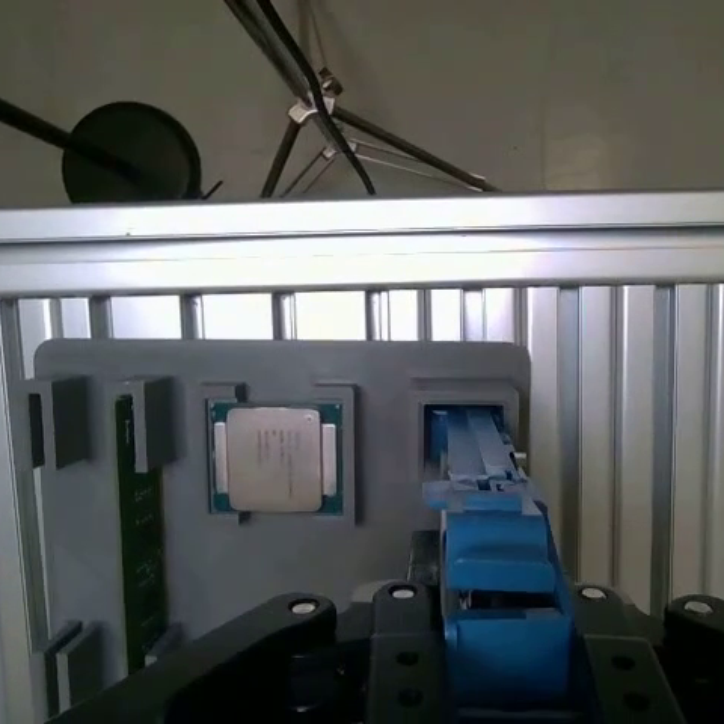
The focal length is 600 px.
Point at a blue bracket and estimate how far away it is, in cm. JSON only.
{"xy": [509, 622], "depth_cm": 9.8}
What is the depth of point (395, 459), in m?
0.246
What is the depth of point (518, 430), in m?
0.242
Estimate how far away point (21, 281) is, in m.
0.251
